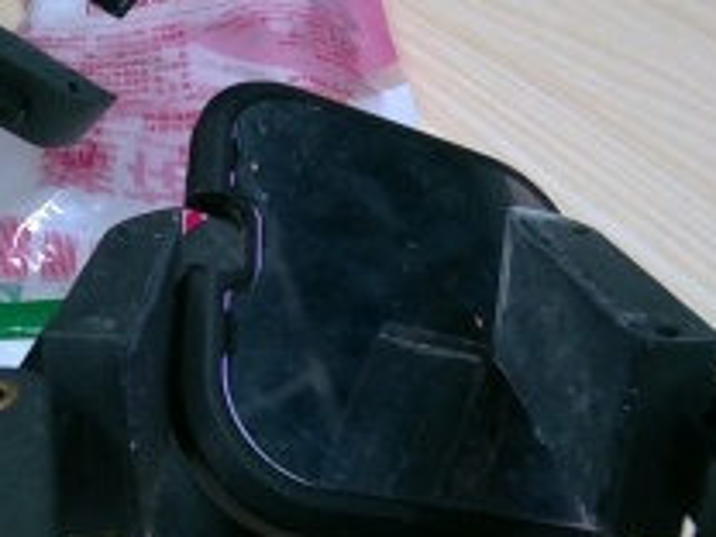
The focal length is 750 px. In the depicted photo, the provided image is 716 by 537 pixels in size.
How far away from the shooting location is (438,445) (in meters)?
0.10

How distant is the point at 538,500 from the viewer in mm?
100

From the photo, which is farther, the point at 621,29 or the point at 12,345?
the point at 621,29

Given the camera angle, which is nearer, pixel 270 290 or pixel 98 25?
pixel 270 290

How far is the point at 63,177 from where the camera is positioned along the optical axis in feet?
0.72

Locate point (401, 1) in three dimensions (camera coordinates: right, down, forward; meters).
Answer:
(0.019, -0.122, 0.338)

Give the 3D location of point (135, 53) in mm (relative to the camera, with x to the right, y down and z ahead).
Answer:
(-82, -79, 263)

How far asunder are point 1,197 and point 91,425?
0.17 m

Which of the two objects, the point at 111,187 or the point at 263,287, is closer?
the point at 263,287

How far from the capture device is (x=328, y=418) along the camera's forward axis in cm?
9.4

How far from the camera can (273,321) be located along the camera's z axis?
97 millimetres

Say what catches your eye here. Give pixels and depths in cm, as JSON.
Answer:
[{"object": "black square lid", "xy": [359, 308], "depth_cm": 10.9}, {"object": "bag", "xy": [218, 32], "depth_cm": 26.7}]

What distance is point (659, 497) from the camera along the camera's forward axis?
0.08 m

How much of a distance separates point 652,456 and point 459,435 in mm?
27

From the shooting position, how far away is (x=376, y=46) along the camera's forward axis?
0.28 m

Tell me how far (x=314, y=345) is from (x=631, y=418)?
0.04 m

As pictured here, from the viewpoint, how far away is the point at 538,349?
94 mm

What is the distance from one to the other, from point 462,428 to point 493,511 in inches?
0.42
